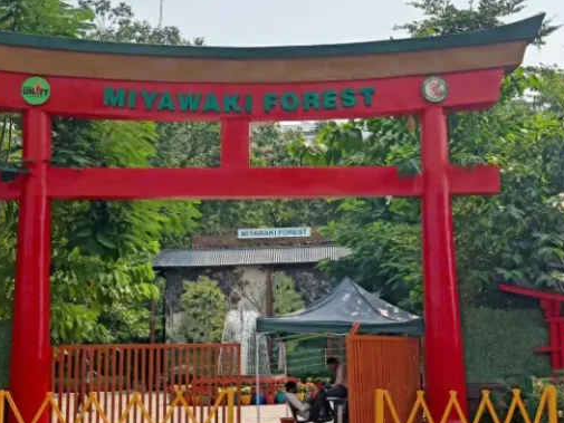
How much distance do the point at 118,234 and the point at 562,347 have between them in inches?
277

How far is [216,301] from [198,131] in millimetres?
11072

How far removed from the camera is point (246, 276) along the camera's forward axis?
1224 inches

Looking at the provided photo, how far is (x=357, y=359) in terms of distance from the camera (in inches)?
453

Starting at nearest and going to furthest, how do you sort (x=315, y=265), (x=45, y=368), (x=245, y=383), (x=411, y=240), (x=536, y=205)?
(x=45, y=368), (x=536, y=205), (x=411, y=240), (x=245, y=383), (x=315, y=265)

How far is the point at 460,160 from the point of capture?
43.1 ft

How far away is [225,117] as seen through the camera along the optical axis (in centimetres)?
1212

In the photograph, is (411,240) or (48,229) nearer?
(48,229)

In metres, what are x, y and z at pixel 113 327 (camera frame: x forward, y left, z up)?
(28.74, 5.96, -4.11)

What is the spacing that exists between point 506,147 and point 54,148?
839cm

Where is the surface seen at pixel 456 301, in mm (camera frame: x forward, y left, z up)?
(11651, -2509, -1302)

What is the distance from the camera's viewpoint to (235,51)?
39.4 ft

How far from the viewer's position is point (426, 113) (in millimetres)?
12028

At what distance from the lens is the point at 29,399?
11.1 meters

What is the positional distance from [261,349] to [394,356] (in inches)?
651

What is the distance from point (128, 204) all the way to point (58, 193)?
1.91 m

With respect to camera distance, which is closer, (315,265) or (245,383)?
(245,383)

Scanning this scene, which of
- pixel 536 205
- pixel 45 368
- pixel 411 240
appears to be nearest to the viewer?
pixel 45 368

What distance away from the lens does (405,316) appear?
14062 millimetres

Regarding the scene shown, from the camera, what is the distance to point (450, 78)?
1202 cm

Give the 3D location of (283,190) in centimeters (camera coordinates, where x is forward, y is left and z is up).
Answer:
(1178, -2, 31)

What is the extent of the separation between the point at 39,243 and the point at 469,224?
7501 mm

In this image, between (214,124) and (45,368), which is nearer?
(45,368)
